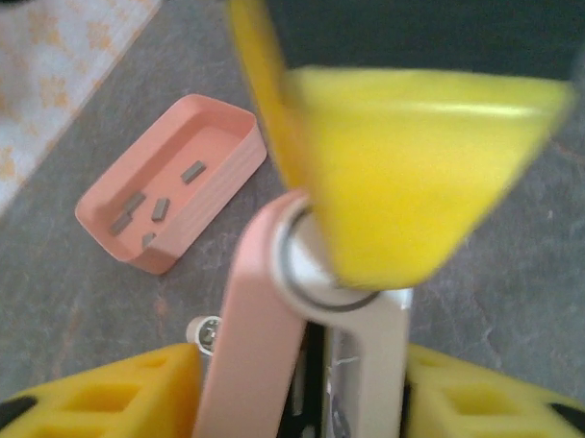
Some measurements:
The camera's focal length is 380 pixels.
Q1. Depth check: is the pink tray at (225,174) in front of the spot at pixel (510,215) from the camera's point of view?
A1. no

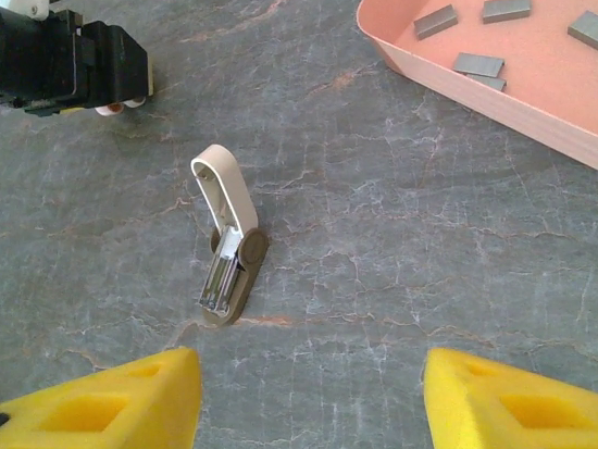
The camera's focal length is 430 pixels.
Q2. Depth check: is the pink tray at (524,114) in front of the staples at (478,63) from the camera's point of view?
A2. yes

